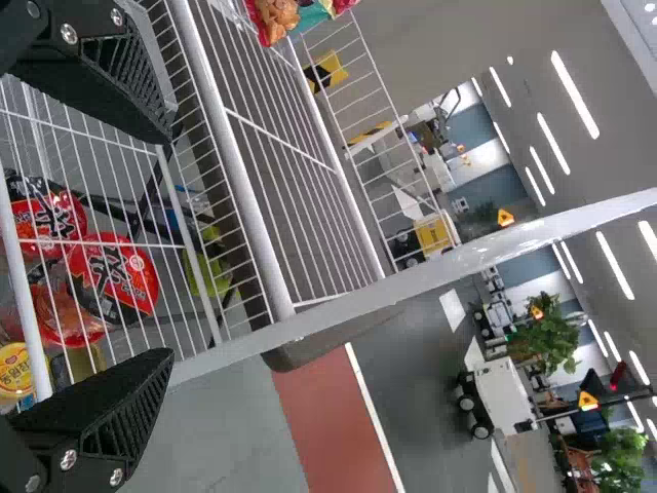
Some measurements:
**When you look at this photo, can you tell me which of the two, the surface at (480, 59) or the surface at (488, 478), is positioned farther away from the camera that took it?**
The surface at (488, 478).

**Say the depth of the surface at (178, 479). I need it in centimeters. A rough figure will do. Write numbers in words.**
One hundred twenty-one centimetres.

**Which of the surface at (461, 37) and the surface at (238, 127) is at the front, depth-wise?**
The surface at (238, 127).

